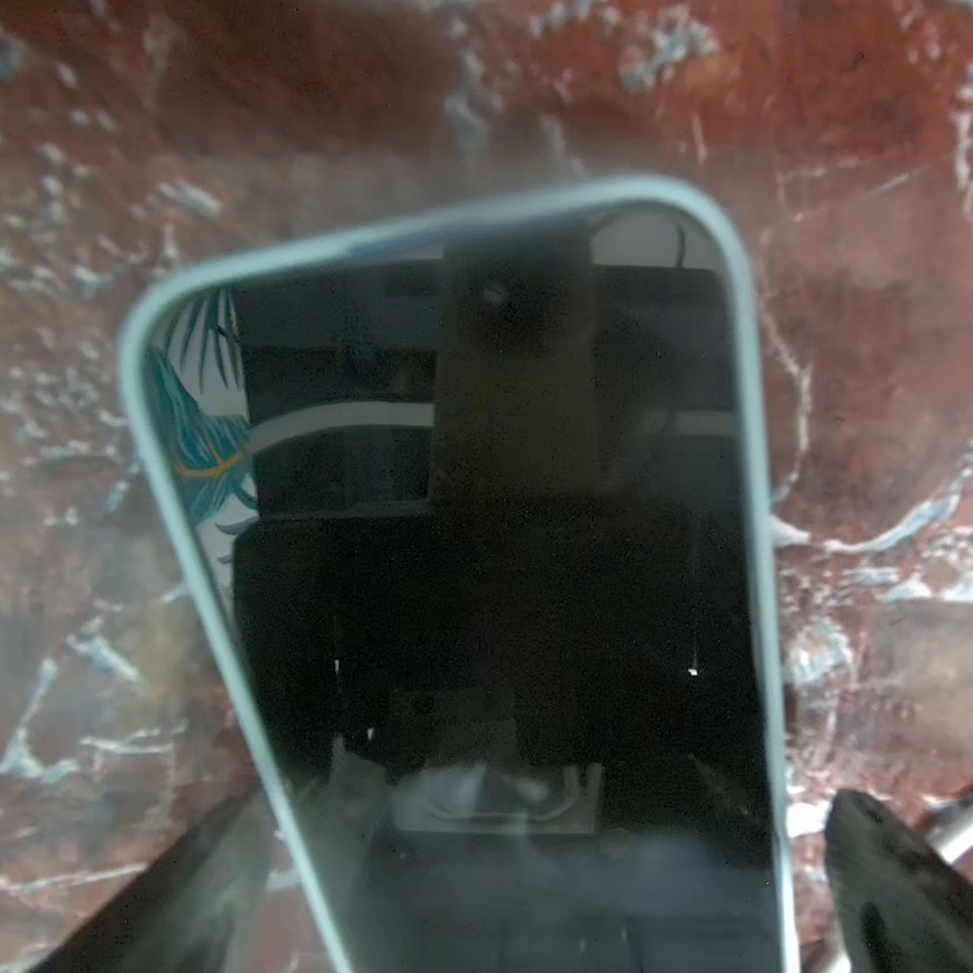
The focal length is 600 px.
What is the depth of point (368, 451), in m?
0.083
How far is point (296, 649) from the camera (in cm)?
9.0
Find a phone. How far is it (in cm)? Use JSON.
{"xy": [445, 407], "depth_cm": 8.2}
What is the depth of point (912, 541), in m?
0.095
